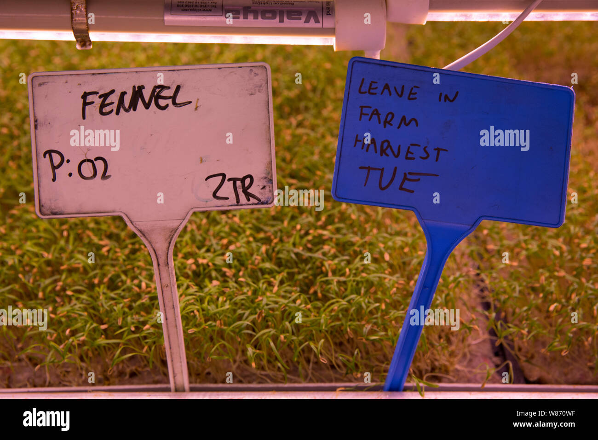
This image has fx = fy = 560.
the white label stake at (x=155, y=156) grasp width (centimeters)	10.8
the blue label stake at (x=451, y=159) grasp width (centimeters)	11.0
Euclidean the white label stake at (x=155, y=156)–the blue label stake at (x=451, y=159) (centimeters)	12.8
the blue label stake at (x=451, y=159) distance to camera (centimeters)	24.1
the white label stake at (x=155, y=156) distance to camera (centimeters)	24.2
